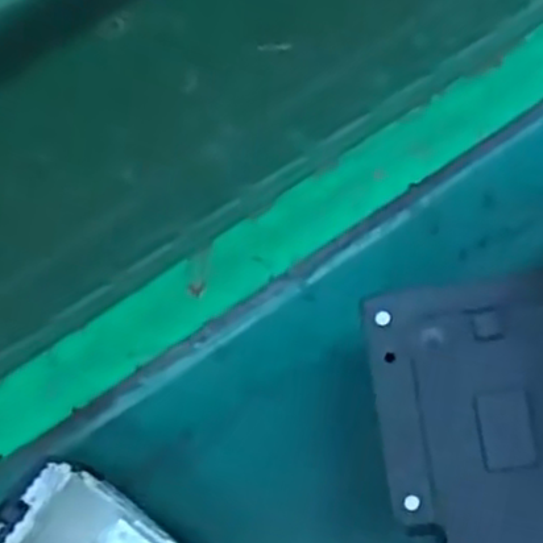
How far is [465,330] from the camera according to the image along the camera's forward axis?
40.2 centimetres

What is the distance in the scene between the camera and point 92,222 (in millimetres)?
538

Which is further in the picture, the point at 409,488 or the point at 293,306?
the point at 293,306

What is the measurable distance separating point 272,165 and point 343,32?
9.2 centimetres

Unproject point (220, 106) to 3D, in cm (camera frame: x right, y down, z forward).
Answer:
(-2.7, -9.4, 55.3)

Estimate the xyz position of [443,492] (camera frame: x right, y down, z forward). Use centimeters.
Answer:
(7.4, 9.5, 37.9)

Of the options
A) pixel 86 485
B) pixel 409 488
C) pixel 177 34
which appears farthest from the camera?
pixel 177 34

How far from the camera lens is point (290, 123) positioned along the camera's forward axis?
546mm

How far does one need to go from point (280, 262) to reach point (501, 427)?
169 mm

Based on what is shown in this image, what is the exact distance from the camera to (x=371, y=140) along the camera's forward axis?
0.529m

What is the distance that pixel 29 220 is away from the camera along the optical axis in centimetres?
54.2

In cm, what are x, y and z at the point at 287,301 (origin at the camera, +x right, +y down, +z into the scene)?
(1.0, 1.7, 49.6)

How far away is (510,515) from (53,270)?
295 millimetres

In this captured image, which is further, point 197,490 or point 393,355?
point 197,490

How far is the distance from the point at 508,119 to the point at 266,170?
139 mm

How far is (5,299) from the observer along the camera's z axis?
1.752 feet

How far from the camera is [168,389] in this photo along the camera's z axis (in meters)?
0.483

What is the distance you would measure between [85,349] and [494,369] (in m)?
0.227

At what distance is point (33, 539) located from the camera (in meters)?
0.435

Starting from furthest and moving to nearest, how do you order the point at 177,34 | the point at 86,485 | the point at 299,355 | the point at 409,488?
the point at 177,34, the point at 299,355, the point at 86,485, the point at 409,488

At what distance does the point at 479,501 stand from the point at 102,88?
0.331 metres

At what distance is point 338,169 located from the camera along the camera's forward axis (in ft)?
1.721

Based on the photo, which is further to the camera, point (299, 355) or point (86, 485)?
point (299, 355)
